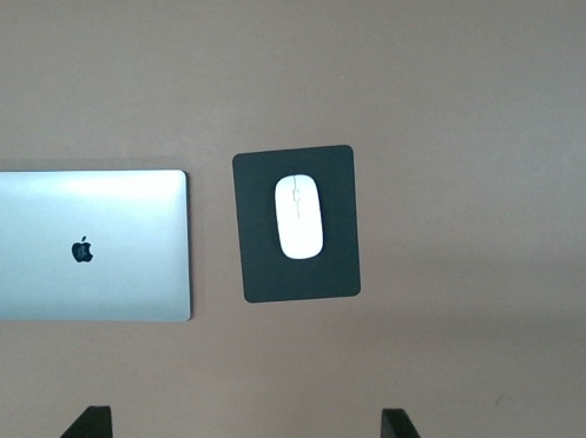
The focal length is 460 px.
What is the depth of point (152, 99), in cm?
61.6
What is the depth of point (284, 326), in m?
0.656
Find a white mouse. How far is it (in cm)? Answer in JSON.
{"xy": [298, 217], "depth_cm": 60.5}
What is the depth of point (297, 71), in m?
0.606
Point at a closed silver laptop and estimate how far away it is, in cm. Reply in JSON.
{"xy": [83, 246], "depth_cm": 64.1}
